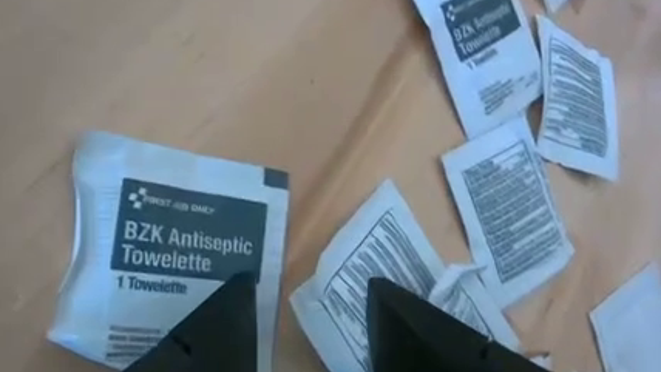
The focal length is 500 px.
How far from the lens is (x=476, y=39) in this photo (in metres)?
0.180

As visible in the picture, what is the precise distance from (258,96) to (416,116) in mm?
56

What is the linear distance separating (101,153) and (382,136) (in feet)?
0.269

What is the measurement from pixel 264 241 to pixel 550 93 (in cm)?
13.5

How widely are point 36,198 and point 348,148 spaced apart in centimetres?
8.3

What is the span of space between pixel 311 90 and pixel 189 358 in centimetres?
9.2

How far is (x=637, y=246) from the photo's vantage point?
23.2 centimetres

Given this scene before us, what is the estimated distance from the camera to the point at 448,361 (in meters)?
0.070

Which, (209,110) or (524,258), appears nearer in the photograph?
(209,110)

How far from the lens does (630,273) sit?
22.8cm

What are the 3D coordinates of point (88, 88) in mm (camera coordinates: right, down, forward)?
(-54, -22, 106)

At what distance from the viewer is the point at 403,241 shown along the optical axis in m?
0.154

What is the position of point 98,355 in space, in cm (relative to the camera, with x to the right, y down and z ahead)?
(-5.0, 3.6, 10.1)

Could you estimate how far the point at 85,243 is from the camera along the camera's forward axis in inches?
3.99

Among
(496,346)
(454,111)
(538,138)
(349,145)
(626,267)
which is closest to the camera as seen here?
(496,346)

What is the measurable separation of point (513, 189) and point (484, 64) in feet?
0.146

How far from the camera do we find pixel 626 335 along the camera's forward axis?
0.720 feet

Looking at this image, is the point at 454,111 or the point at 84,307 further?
the point at 454,111

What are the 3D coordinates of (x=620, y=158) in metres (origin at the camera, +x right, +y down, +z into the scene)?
(0.124, -0.012, 0.232)

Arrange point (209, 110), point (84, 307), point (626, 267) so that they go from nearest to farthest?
point (84, 307)
point (209, 110)
point (626, 267)

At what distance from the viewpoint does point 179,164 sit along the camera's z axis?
11.6 cm

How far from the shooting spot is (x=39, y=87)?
10.1 cm

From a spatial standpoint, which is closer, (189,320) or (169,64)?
(189,320)
